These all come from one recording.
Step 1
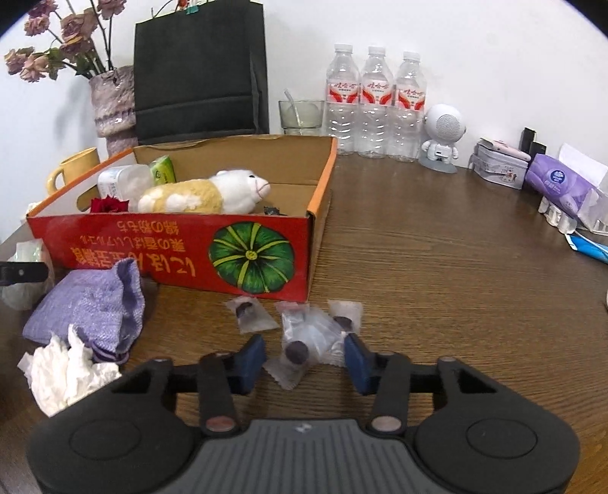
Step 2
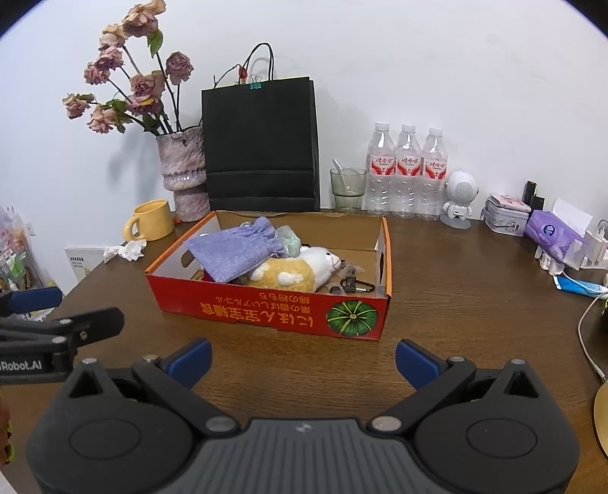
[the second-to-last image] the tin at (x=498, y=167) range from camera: 43.7 centimeters
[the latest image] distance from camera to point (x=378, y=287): 39.3 centimeters
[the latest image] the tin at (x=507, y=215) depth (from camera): 55.6 centimeters
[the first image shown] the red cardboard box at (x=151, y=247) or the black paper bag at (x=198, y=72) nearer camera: the red cardboard box
